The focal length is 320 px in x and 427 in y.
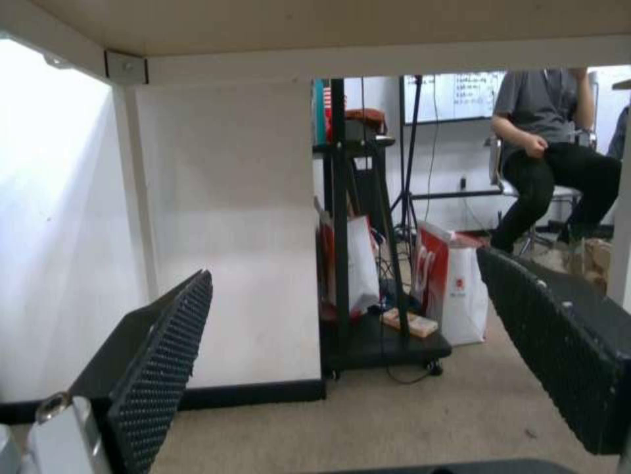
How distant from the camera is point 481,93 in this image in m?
2.570

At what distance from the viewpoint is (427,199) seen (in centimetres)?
289.4

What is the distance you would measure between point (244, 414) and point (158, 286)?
358 millimetres

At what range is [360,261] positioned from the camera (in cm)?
112.0

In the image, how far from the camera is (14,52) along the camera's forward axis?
0.782 m

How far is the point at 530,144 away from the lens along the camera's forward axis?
5.812ft

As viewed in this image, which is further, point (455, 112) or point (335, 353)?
point (455, 112)

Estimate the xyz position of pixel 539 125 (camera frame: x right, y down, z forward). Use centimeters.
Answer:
(134.0, -52.0, 186.7)

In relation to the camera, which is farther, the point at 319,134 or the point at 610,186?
the point at 610,186

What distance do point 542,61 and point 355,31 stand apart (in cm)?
44.8

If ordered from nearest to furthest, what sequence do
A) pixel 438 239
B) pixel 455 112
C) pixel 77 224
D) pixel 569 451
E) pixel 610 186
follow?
pixel 569 451 < pixel 77 224 < pixel 438 239 < pixel 610 186 < pixel 455 112

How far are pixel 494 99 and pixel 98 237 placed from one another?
2815mm

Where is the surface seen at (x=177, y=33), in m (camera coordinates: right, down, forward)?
(-0.257, -0.293, 0.592)

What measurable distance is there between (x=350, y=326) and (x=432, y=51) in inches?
28.05

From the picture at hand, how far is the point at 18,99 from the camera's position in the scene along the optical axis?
798 mm

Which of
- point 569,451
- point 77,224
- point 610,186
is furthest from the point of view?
point 610,186

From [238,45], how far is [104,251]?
1.838 ft

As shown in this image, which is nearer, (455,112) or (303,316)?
(303,316)

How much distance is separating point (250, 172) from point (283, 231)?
14.5cm

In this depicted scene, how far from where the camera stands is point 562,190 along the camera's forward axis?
5.911 ft

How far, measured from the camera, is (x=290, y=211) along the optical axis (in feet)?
2.826

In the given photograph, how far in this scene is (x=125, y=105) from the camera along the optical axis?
69.8cm

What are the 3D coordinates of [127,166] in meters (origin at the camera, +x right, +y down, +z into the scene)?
(-0.423, -0.130, 0.719)
